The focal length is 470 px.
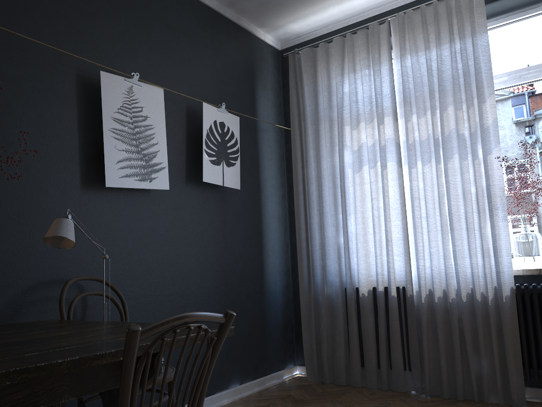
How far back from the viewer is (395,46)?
3566mm

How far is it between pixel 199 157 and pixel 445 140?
1.72m

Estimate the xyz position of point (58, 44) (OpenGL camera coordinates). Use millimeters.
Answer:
(-1151, 899, -2542)

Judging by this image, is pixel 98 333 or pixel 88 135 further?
pixel 88 135

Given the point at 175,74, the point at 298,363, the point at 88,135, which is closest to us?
the point at 88,135

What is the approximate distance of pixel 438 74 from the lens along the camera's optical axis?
3311 mm

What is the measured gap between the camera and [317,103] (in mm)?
3956

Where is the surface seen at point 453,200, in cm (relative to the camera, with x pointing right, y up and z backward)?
(124, 7, -319)

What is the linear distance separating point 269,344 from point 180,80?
2.14 meters

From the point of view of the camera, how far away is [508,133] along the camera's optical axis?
342 centimetres

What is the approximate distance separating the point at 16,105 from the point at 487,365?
313 cm

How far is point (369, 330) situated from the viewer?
11.5ft

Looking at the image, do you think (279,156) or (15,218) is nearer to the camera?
(15,218)

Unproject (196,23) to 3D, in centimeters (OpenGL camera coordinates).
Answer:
(-55, 140, -349)

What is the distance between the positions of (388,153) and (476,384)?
170cm

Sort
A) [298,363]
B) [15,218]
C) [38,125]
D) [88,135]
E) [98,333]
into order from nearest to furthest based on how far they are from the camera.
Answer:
1. [98,333]
2. [15,218]
3. [38,125]
4. [88,135]
5. [298,363]

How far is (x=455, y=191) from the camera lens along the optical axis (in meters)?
3.20

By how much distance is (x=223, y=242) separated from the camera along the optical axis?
11.4 feet

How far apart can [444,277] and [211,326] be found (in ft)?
7.07

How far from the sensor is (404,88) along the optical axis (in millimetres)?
3445

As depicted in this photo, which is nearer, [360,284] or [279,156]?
[360,284]

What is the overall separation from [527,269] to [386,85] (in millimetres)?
1659

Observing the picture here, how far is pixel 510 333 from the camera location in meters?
2.94
